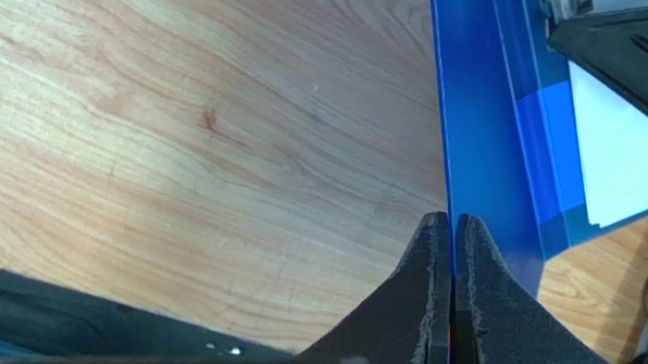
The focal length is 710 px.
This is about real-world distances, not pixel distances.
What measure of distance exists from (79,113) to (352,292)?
146 mm

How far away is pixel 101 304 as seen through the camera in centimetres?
32.6

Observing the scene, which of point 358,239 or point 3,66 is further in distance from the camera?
point 358,239

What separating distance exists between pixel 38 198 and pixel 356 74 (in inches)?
5.38

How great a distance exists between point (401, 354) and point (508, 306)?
0.021 meters

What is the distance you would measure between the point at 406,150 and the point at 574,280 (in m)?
0.132

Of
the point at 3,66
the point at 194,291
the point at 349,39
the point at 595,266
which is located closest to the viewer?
the point at 3,66

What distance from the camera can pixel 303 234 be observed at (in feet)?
1.098

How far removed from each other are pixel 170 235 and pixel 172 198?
0.017m

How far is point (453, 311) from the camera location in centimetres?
9.4

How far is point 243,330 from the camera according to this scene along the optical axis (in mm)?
343

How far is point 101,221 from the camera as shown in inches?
12.29

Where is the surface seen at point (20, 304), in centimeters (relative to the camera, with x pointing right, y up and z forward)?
(-12.3, -5.0, 32.3)

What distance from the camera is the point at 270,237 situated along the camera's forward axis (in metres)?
0.332

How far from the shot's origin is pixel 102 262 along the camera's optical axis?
31.8cm

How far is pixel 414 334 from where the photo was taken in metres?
0.083

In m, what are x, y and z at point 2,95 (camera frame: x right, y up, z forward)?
(-0.118, 0.033, 0.289)

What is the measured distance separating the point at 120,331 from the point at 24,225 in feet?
0.210

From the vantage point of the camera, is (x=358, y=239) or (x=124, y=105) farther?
(x=358, y=239)

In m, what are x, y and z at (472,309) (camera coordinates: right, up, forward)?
(0.019, -0.017, 0.091)

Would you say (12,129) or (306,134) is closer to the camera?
(12,129)

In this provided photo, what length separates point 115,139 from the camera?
302mm

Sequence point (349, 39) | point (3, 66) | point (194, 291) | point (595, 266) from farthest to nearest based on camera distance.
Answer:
point (595, 266) > point (194, 291) > point (349, 39) > point (3, 66)
